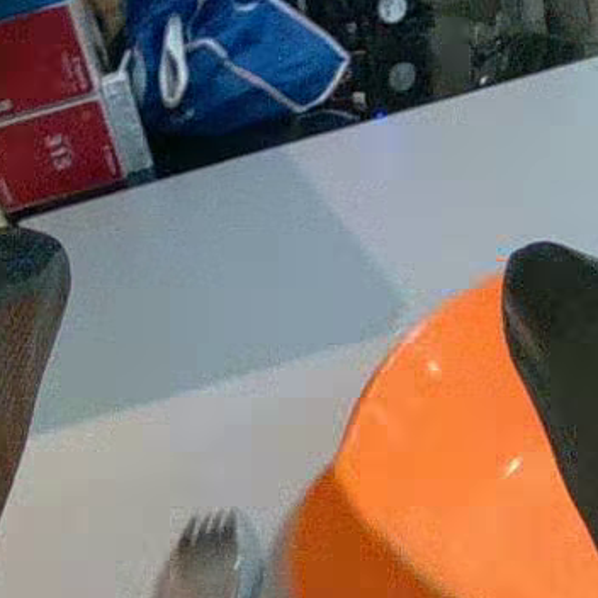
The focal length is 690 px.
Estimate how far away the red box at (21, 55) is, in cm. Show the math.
Physical size ≈ 10.3 cm
Edges: (11, 20), (38, 109)
Size in pixels = √((38 - 11)² + (109 - 20)²) = 93 px
Depth = focal length · physical size / size in pixels = 690 · 10.3 / 93 = 76.4 cm
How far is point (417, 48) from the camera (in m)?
1.12
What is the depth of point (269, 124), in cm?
90.0
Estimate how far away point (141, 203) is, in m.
0.73
